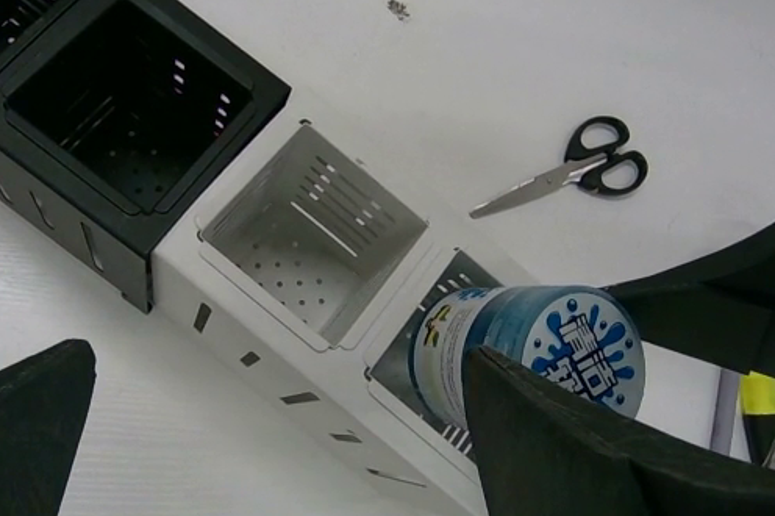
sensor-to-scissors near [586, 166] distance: 18 in.
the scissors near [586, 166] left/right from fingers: 9 in to the right.
